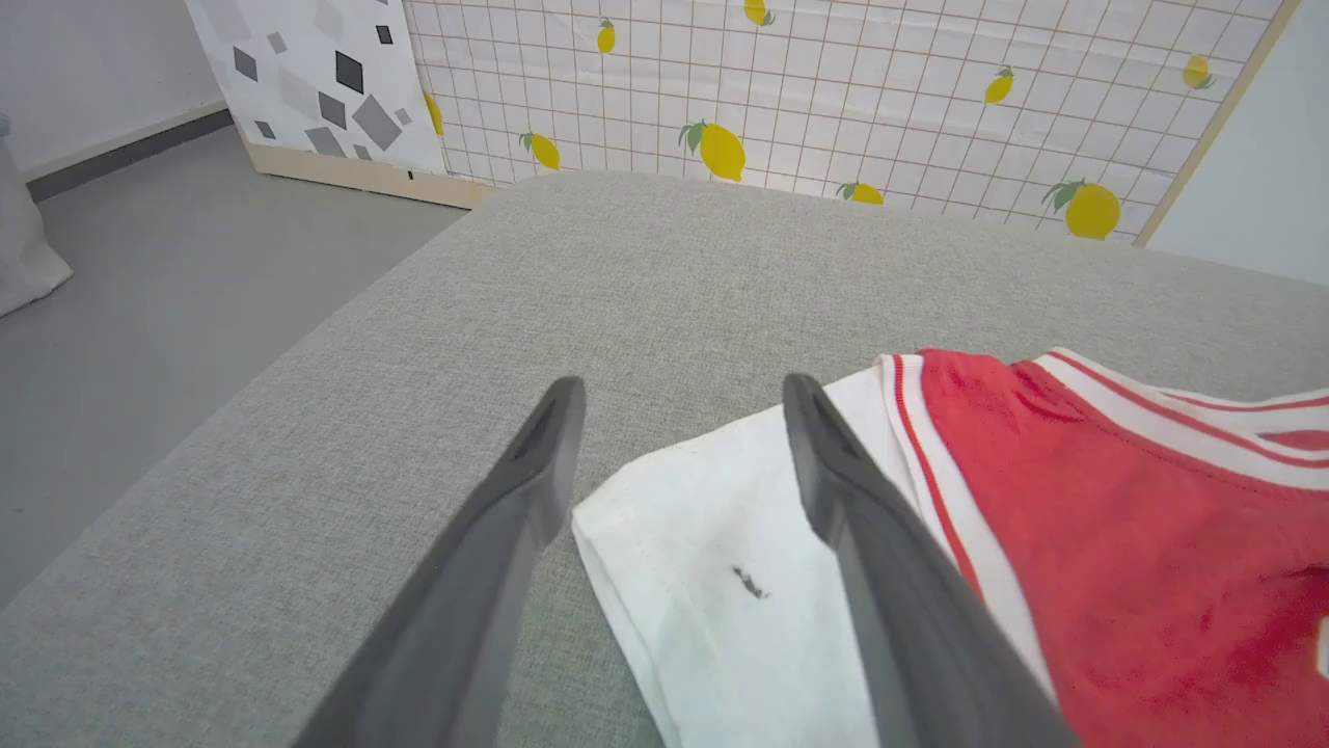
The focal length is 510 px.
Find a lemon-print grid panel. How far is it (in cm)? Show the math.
Location: (883, 104)
Endpoints: (444, 120), (1211, 120)
Apparent span = 1211 - 444 = 767 px
Actual span ≈ 121.7 cm
Depth = focal length × actual span / apparent span = 510 × 121.7 / 767 = 80.9 cm
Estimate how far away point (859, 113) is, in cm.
76.8
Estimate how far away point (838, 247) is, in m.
0.31
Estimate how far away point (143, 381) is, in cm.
71.5
